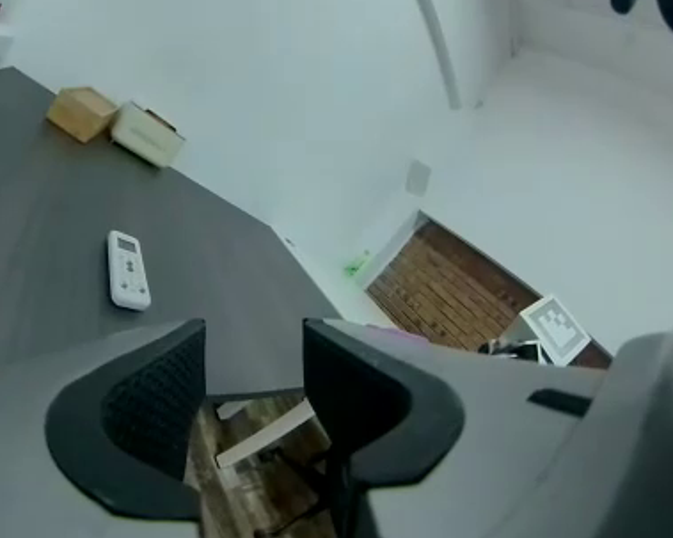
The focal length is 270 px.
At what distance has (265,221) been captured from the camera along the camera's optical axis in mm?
1201

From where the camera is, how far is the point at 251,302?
544mm

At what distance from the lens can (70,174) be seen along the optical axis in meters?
0.28

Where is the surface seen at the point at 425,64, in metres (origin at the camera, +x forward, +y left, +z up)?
(1.197, -0.551, 1.035)

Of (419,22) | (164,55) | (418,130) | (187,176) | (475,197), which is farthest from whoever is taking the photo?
(475,197)

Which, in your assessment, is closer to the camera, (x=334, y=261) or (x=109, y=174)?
(x=109, y=174)

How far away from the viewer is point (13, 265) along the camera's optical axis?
145mm

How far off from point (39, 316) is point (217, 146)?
83.0cm

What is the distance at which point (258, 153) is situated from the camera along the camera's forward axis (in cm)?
93.3

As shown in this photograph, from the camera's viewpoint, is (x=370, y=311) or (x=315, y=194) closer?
(x=315, y=194)

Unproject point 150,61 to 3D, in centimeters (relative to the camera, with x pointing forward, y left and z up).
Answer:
(47.1, 50.2, 57.5)

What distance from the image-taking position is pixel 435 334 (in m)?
1.79

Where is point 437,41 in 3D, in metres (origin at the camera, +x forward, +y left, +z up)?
(1.130, -0.636, 1.140)

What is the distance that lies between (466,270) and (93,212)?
1951 mm

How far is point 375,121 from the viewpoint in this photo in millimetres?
1226

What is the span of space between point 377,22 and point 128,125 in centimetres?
107.9

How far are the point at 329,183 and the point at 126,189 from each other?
1006 mm

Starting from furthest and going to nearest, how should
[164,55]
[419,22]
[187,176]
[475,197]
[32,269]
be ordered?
[475,197] → [419,22] → [187,176] → [164,55] → [32,269]

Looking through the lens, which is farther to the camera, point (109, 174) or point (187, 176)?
point (187, 176)

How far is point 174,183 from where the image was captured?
0.67 m

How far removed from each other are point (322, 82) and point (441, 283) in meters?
1.46

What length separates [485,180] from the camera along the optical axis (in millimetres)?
1699

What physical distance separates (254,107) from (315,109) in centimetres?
27.7
